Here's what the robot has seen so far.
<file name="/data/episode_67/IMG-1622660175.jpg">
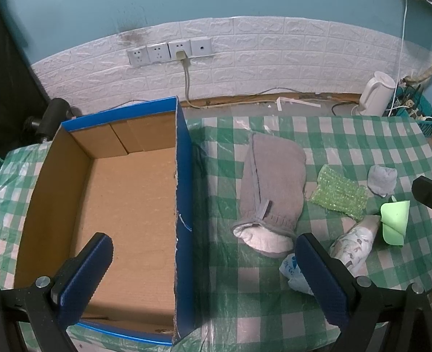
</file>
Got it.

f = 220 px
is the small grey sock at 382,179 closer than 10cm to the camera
No
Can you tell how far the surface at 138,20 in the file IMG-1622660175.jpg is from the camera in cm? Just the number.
63.4
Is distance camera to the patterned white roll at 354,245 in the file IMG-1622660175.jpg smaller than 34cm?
Yes
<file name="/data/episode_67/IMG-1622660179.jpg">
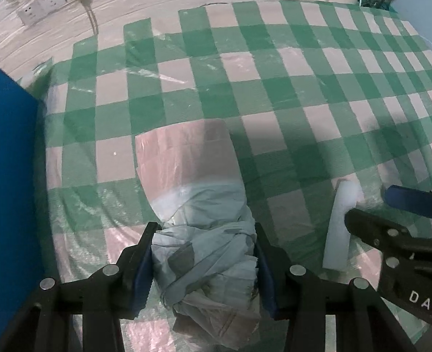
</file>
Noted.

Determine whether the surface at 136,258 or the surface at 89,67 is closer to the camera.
surface at 136,258
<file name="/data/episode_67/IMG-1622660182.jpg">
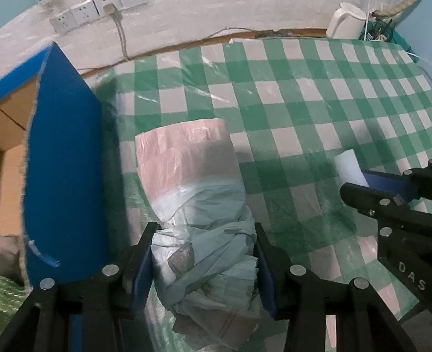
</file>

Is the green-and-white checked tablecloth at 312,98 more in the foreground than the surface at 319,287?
No
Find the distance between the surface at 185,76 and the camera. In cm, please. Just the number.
24.9
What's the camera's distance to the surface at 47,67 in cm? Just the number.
12.4
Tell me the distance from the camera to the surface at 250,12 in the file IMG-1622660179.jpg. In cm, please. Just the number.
19.1
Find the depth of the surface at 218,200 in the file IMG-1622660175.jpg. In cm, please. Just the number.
32.8
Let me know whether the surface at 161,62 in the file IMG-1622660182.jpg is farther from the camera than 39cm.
No
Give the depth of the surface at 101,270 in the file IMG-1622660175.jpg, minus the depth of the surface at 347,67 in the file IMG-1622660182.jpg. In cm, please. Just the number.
-19.1
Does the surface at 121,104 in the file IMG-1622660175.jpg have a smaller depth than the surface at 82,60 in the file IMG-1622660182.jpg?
No
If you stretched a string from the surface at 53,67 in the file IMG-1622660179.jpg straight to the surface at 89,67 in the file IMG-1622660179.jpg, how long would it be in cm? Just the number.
4.8
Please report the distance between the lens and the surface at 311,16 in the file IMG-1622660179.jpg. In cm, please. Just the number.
19.9
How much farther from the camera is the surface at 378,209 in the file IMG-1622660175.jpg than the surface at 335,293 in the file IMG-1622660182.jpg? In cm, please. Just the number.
22.9
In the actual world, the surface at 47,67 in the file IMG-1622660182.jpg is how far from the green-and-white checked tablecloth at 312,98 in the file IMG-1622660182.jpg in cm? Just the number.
29.2
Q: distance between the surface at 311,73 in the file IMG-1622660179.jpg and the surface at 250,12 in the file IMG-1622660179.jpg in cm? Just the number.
9.3
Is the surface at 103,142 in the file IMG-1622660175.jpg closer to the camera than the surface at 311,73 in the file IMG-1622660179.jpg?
No
